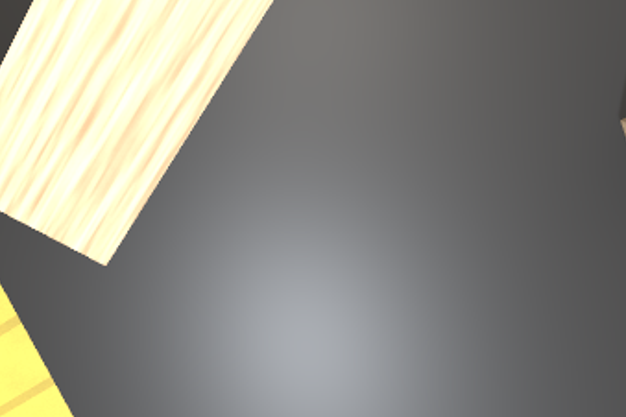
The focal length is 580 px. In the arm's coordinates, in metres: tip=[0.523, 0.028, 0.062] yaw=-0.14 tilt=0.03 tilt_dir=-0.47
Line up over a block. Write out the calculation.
Block: at (122, 45)
Going straight down, the gripper lands at: (255, 160)
Error right in the picture ~ -0.033 m
Error up in the picture ~ 0.041 m
Picture right, in the arm's axes = (cos(yaw), sin(yaw)) = (cos(-0.14), sin(-0.14)) = (0.990, -0.140)
Picture up, in the arm's axes = (-sin(yaw), cos(yaw)) = (0.140, 0.990)
Move = error right * picture right + error up * picture up = -0.033 * (0.990, -0.140) + 0.041 * (0.140, 0.990) = (-0.027, 0.045) m
Goal = tip + move = (0.523, 0.028) + (-0.027, 0.045) = (0.496, 0.073) m
Length of the move = sqrt((-0.027)**2 + 0.045**2) = 0.052 m
Lined up before the move (within 0.02 m)? 0.052 >= 0.02, so no
